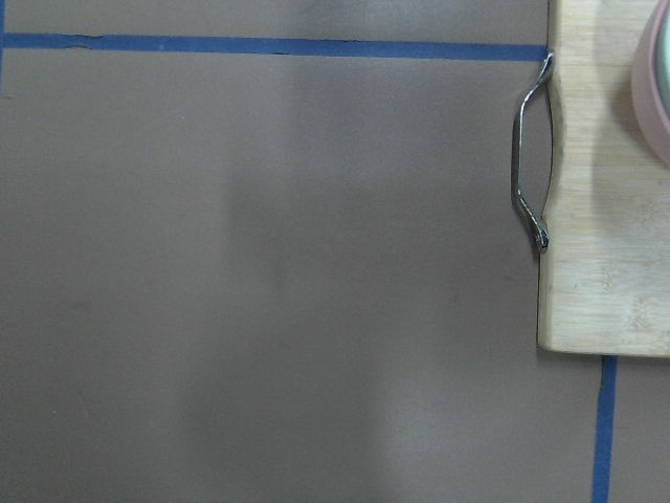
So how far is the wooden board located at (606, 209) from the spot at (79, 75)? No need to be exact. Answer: I get 0.34 metres.
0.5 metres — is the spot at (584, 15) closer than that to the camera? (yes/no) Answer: yes
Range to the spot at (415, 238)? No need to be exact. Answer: Approximately 0.30 metres.
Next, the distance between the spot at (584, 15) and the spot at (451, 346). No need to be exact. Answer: Somewhere around 0.21 metres.
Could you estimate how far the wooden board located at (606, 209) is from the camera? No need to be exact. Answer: About 0.28 metres from the camera.
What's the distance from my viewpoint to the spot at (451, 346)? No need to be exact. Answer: Close to 0.30 metres.
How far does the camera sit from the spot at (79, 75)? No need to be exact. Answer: Maybe 0.32 metres.
